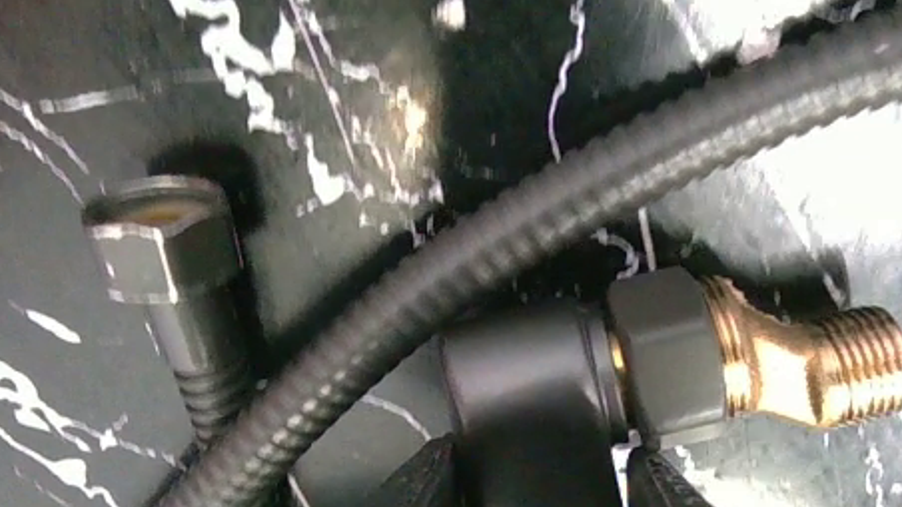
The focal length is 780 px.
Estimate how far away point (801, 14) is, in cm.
12.0
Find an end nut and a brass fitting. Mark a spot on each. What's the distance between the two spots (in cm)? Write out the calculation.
End nut: at (162, 232), depth ≈ 12.2 cm
Brass fitting: at (841, 368), depth ≈ 12.6 cm
Offset across the image ≈ 11.0 cm
Depth offset = 12.6 − 12.2 = 0.4 cm
Distance = √(offset across the image² + depth offset²) = √(11.0² + 0.4²) = 11.0 cm
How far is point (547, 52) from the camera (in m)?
0.12
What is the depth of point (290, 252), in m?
0.14
